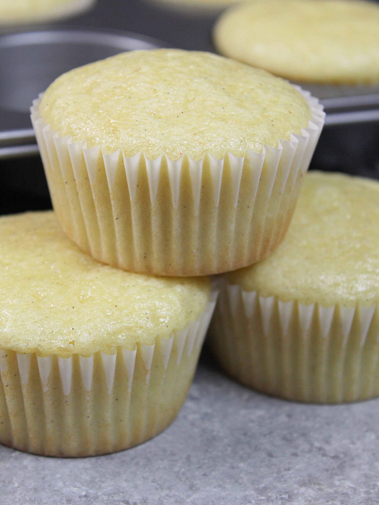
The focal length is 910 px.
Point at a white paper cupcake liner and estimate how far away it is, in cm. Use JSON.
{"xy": [176, 202], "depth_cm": 21.3}
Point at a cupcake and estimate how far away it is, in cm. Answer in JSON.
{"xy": [175, 158], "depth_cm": 20.6}
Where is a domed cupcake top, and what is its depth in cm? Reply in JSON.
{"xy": [175, 106], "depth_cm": 21.4}
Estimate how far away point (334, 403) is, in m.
0.247
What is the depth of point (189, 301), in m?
0.220
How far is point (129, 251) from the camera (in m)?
0.222
